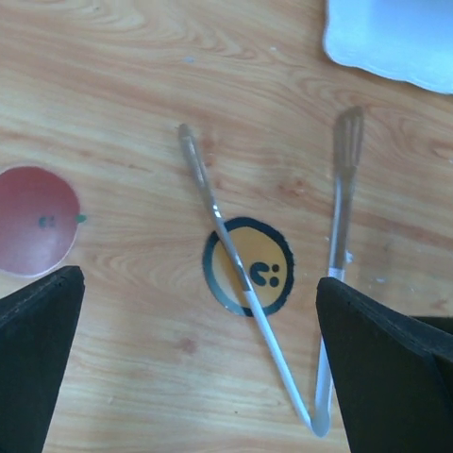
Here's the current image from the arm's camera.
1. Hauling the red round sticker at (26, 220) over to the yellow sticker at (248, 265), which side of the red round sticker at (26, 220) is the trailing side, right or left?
left
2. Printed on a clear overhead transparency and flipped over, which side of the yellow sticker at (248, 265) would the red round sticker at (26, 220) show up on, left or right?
right
